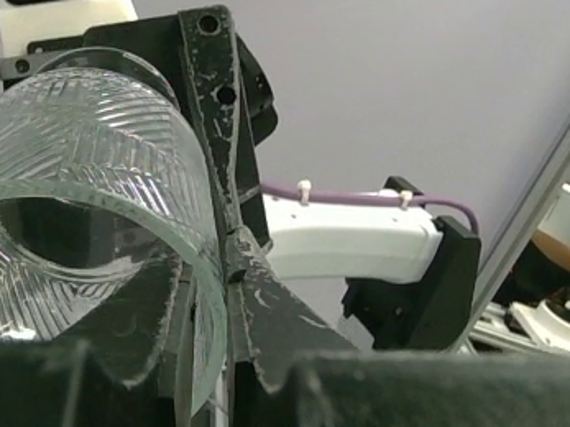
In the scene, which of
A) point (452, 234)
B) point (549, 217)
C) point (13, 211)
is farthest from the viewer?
point (549, 217)

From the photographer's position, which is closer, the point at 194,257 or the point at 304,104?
the point at 194,257

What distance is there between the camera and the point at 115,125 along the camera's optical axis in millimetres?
133

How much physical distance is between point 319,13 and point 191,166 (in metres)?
0.685

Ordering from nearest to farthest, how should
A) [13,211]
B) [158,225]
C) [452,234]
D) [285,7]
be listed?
1. [158,225]
2. [13,211]
3. [452,234]
4. [285,7]

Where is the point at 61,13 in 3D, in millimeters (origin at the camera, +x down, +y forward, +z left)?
(-87, 265, 97)

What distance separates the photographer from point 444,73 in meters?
0.841

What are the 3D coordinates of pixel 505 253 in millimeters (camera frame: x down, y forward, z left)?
(56, 967, -315)

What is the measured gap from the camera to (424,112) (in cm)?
86.2

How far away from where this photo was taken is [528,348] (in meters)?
1.520

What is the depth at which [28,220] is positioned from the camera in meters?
0.149

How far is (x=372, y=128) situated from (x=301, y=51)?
0.472ft

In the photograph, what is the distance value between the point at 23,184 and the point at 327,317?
5.7 cm

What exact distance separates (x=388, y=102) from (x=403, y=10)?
0.119 metres

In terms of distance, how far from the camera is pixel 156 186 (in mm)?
124

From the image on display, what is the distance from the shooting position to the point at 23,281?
0.491 ft

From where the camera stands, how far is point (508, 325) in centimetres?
164.8

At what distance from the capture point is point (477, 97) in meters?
0.862

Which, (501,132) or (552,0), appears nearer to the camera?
(552,0)

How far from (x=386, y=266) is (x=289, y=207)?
103 mm

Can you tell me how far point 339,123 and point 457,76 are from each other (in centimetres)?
16.4

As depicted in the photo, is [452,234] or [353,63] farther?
[353,63]

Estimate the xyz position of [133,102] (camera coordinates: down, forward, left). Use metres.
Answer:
(-0.026, 0.147, 0.035)
